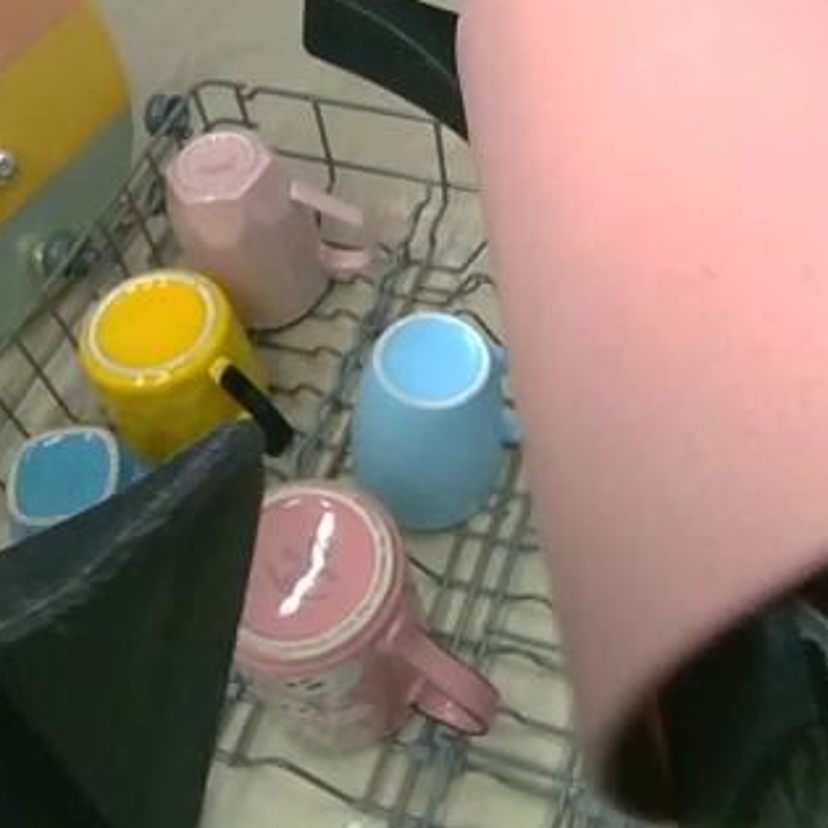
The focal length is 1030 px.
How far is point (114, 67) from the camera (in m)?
0.640
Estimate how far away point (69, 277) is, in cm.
62.2
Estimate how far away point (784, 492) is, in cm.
8.2
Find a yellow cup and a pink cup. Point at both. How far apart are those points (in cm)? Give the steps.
Yellow cup: at (169, 366), depth ≈ 53.0 cm
Pink cup: at (340, 655), depth ≈ 40.5 cm
Gap in the image plane ≈ 15.0 cm
Depth gap = 53.0 - 40.5 = 12.5 cm
Distance = sqrt(gap in the image plane^2 + depth gap^2) = sqrt(15.0^2 + 12.5^2) = 19.5 cm
